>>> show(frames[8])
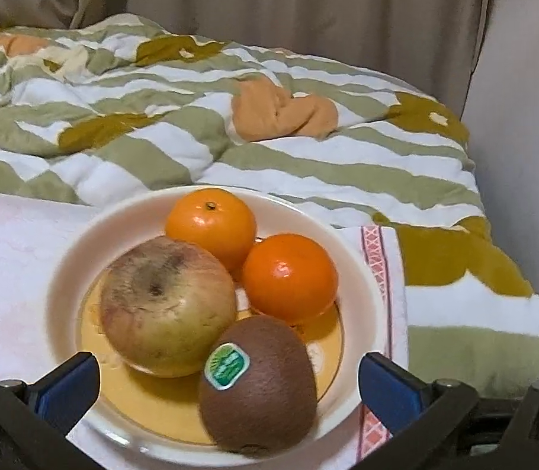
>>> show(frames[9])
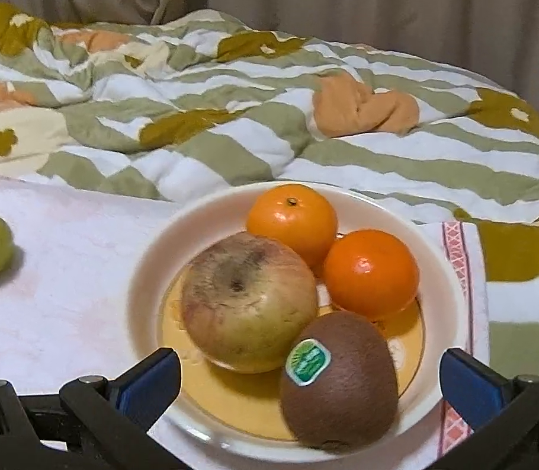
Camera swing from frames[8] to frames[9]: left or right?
left

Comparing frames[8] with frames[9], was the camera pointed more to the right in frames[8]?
yes

